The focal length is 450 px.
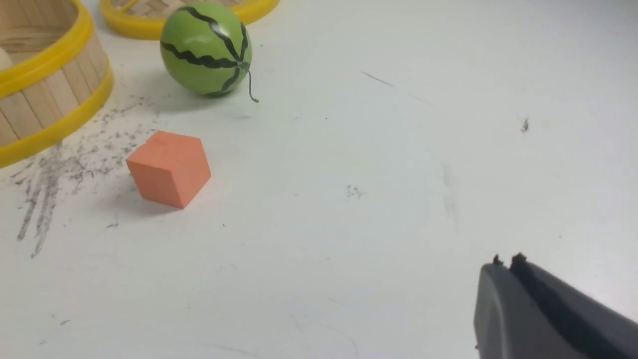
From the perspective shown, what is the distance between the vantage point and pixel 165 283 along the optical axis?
0.880 feet

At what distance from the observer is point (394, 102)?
0.392 metres

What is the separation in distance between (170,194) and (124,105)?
6.10 inches

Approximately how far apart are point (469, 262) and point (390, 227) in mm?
53

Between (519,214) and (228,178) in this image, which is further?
(228,178)

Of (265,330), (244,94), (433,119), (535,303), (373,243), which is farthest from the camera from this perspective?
(244,94)

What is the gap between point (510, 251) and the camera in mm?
274

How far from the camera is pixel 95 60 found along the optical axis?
40.2 cm

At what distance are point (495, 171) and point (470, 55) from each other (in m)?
0.170

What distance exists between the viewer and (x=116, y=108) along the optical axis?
408mm

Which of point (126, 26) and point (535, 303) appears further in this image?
point (126, 26)

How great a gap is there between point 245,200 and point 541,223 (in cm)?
19.4

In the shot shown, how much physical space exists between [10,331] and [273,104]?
25.0 centimetres

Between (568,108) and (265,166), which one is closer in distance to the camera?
(265,166)

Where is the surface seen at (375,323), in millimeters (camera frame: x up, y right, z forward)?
(-73, 25, 242)

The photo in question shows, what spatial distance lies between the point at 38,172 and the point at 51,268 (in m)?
0.104

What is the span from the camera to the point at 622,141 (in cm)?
34.2

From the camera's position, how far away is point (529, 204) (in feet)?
0.985

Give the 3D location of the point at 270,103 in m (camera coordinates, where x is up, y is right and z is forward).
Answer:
(0.075, -0.052, 0.402)

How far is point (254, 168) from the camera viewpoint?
0.339 metres

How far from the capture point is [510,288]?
0.314ft

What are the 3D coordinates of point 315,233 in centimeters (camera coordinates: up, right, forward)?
(-2.9, -0.8, 29.1)

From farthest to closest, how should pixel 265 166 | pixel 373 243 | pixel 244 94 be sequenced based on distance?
1. pixel 244 94
2. pixel 265 166
3. pixel 373 243
